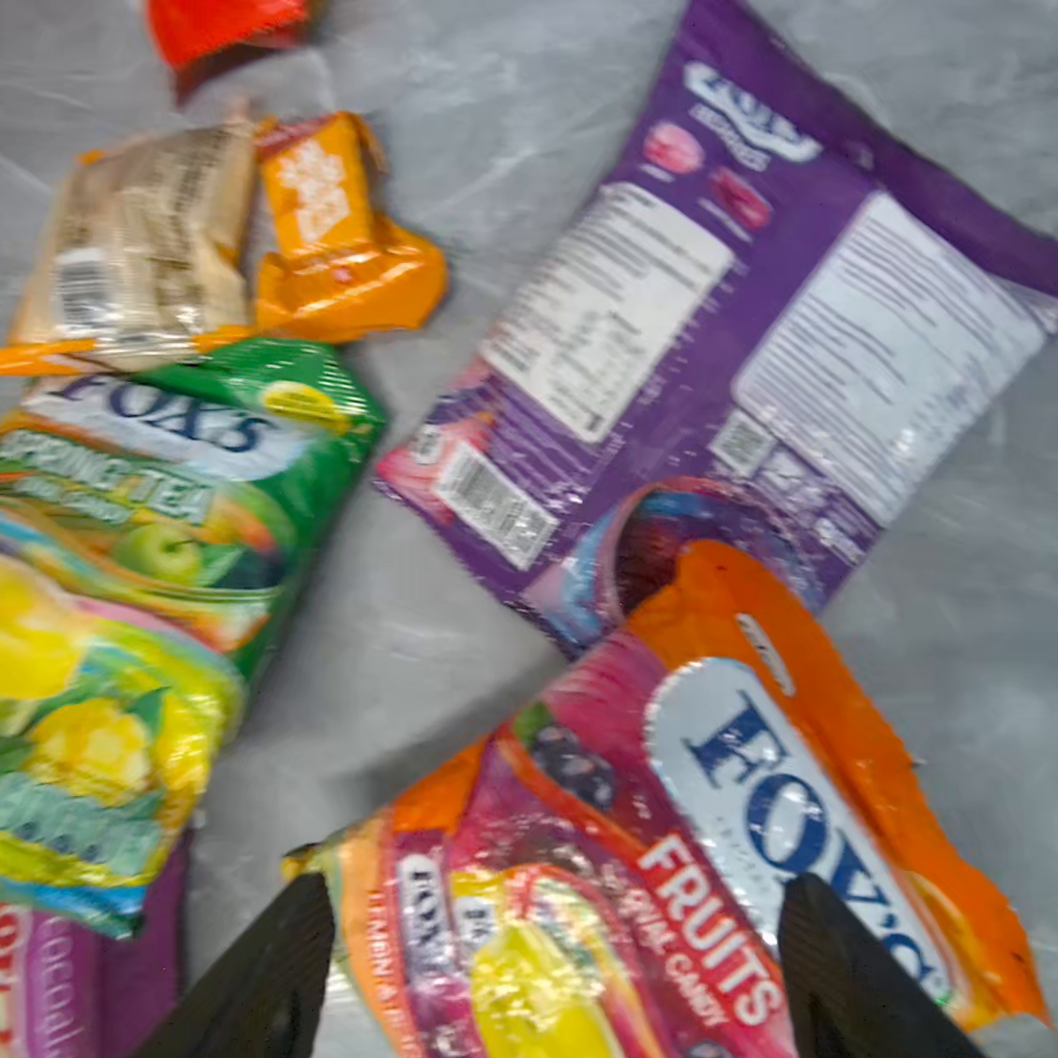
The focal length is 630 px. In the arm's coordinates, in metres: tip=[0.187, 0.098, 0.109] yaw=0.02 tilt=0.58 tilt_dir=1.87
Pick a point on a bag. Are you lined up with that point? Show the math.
Bag: at (784, 307)
Where the gripper would land: (592, 789)
Error right in the image ≈ 0.050 m
Error up in the image ≈ 0.113 m
Image right, in the arm's axes = (cos(yaw), sin(yaw)) = (cos(0.02), sin(0.02)) = (1.000, 0.020)
Image up, in the arm's axes = (-sin(yaw), cos(yaw)) = (-0.020, 1.000)
Move = error right × image right + error up × image up = 0.050 × (1.000, 0.020) + 0.113 × (-0.020, 1.000) = (0.048, 0.114) m
New position = tip + move = (0.187, 0.098) + (0.048, 0.114) = (0.235, 0.212) m
Distance to move = √(0.048² + 0.114²) = 0.124 m
Lined up (within 0.02 m)? 0.124 ≥ 0.02, so no
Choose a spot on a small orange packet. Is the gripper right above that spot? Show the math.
Small orange packet: at (352, 275)
Where the gripper would land: (592, 789)
Error right in the image ≈ -0.079 m
Error up in the image ≈ 0.142 m
Image right, in the arm's axes = (cos(yaw), sin(yaw)) = (cos(0.02), sin(0.02)) = (1.000, 0.020)
Image up, in the arm's axes = (-sin(yaw), cos(yaw)) = (-0.020, 1.000)
Move = error right × image right + error up × image up = -0.079 × (1.000, 0.020) + 0.142 × (-0.020, 1.000) = (-0.082, 0.140) m
New position = tip + move = (0.187, 0.098) + (-0.082, 0.140) = (0.105, 0.238) m
Distance to move = √((-0.082)² + 0.140²) = 0.162 m
Lined up (within 0.02 m)? 0.162 ≥ 0.02, so no
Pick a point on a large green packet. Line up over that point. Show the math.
Large green packet: at (7, 694)
Where the gripper would land: (592, 789)
Error right in the image ≈ -0.152 m
Error up in the image ≈ 0.021 m
Image right, in the arm's axes = (cos(yaw), sin(yaw)) = (cos(0.02), sin(0.02)) = (1.000, 0.020)
Image up, in the arm's axes = (-sin(yaw), cos(yaw)) = (-0.020, 1.000)
Move = error right × image right + error up × image up = -0.152 × (1.000, 0.020) + 0.021 × (-0.020, 1.000) = (-0.152, 0.018) m
New position = tip + move = (0.187, 0.098) + (-0.152, 0.018) = (0.035, 0.116) m
Distance to move = √((-0.152)² + 0.018²) = 0.153 m
Lined up before the move (within 0.02 m)? 0.153 ≥ 0.02, so no
